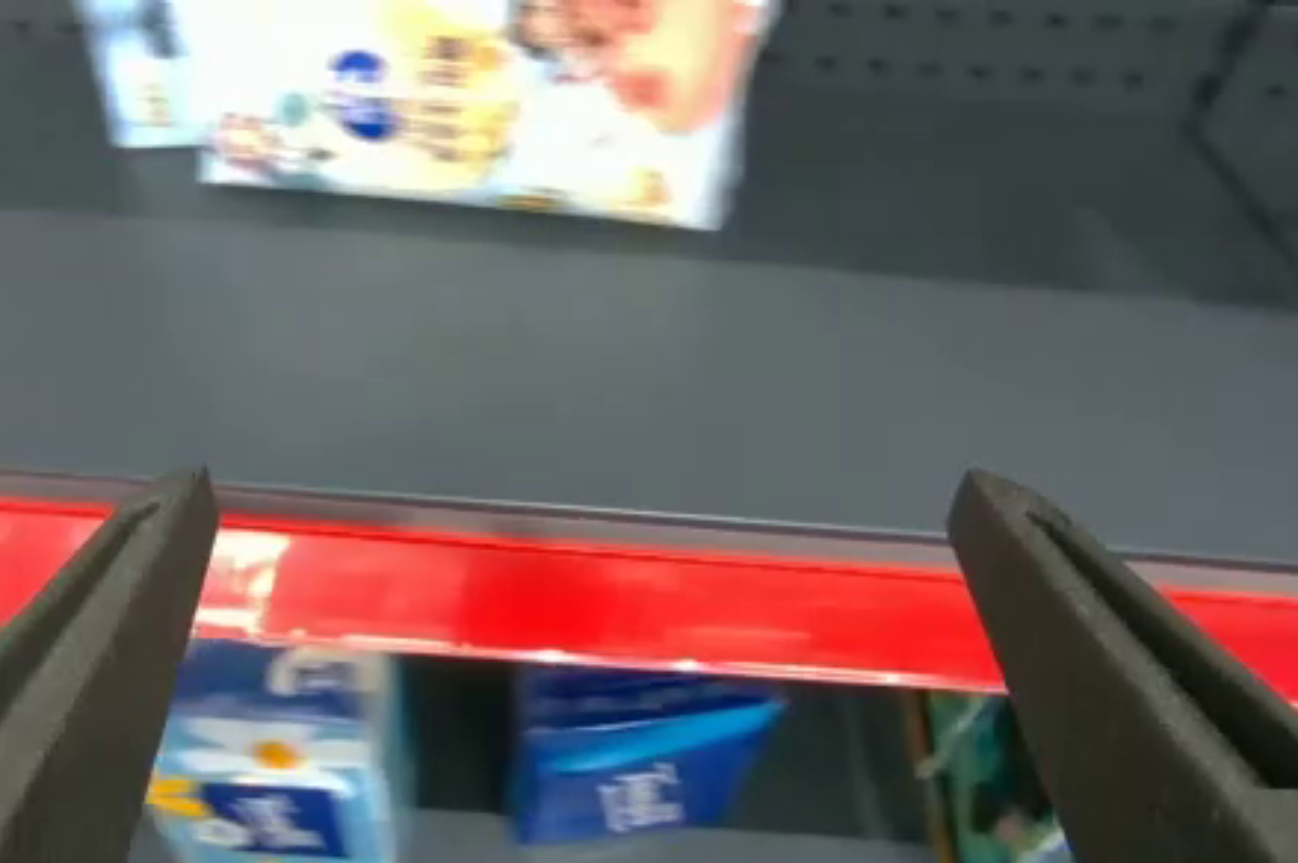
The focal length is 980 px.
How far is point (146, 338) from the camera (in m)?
0.33
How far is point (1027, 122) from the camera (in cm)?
46.9
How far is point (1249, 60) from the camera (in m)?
0.46
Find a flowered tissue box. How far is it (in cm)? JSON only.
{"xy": [545, 104], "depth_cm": 35.0}
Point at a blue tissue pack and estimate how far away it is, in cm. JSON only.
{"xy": [637, 740], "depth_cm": 55.6}
